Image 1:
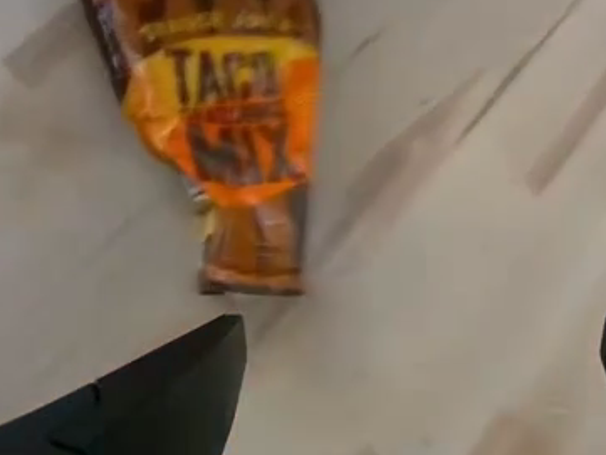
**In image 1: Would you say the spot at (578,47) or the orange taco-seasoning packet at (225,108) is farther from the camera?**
It would be the spot at (578,47).

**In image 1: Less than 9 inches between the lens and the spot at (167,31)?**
yes

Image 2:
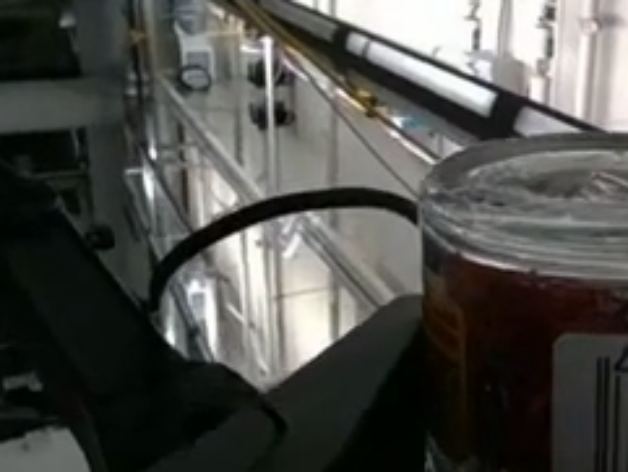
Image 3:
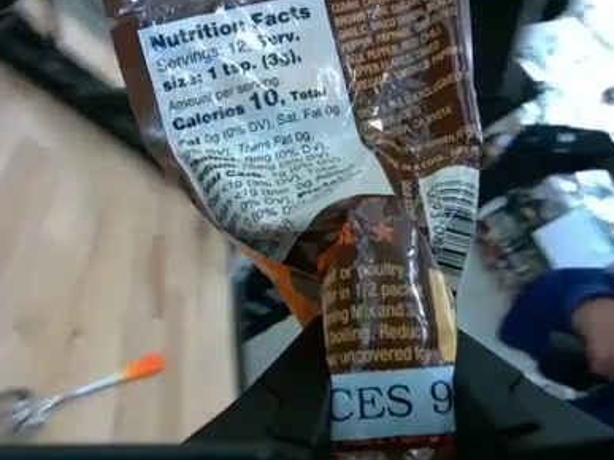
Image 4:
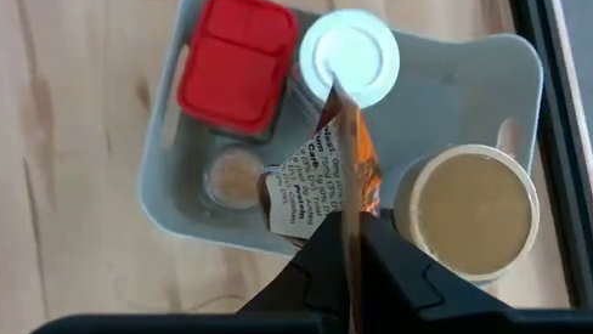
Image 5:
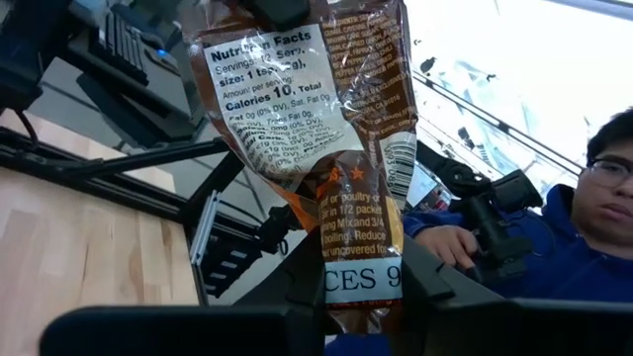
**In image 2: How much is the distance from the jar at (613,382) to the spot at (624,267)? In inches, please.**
Just about 0.4 inches.

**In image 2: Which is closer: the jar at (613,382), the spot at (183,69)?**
That would be the jar at (613,382).

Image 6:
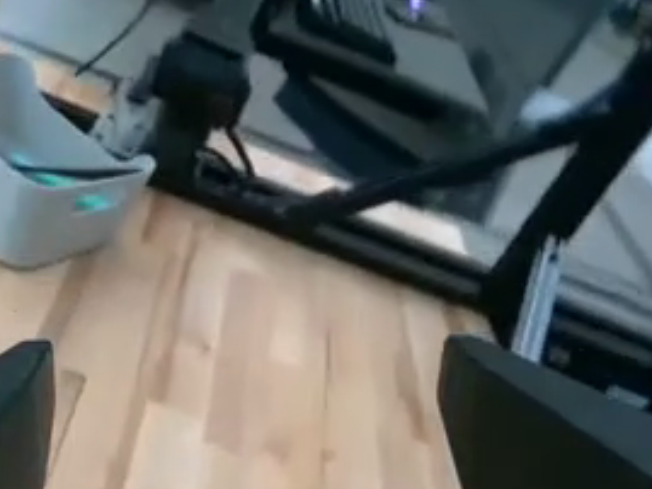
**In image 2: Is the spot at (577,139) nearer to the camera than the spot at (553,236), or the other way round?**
Pretty sure it's the spot at (553,236).

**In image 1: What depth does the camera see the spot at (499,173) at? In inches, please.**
Estimated at 8.9 inches.

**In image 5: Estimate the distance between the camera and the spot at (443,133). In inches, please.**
Close to 169.2 inches.

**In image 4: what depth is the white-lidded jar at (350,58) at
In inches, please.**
That's 6.8 inches.

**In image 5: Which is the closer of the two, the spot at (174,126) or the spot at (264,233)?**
The spot at (264,233).

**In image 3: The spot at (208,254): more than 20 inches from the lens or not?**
yes

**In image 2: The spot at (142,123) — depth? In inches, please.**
216.0 inches, roughly.

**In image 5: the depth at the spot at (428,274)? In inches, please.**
Somewhere near 2.8 inches.

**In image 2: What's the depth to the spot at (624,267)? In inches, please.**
It's about 2.8 inches away.

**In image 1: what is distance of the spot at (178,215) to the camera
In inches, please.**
I'd say 7.6 inches.

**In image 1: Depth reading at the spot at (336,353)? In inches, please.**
Around 8.0 inches.

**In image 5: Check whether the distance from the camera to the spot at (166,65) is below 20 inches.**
no

